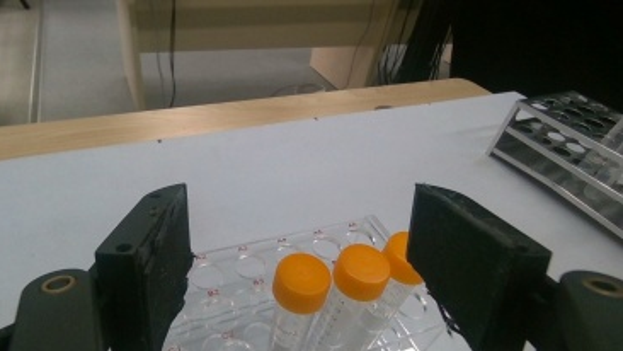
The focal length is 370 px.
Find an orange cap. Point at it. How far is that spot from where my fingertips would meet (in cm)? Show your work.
Where the fingertips would meet: pixel (294, 211), depth ≈ 11.2 cm
Orange cap: pixel (300, 285), depth ≈ 13.3 cm
Ahead = object depth - fingertip depth = 13.3 - 11.2 = 2.1 cm
Right of the fingertips ≈ 0.4 cm
Down from the fingertips ≈ 2.7 cm
Straight-line distance = √(ahead² + right² + down²) = √(2.1² + 0.4² + 2.7²) = 3.4 cm
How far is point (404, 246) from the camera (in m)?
0.152
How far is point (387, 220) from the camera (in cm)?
34.7
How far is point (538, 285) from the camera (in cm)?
6.9
